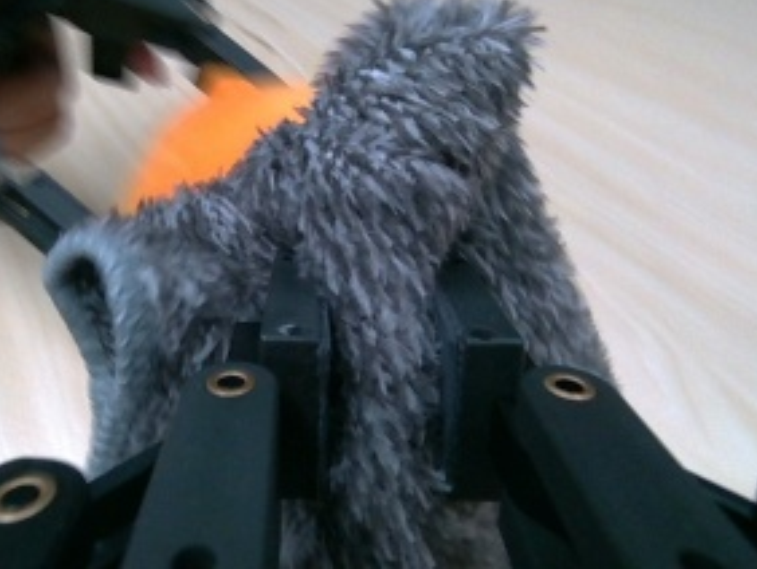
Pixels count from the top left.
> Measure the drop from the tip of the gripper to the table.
105 mm
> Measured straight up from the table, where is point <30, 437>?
0 mm
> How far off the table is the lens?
191 mm
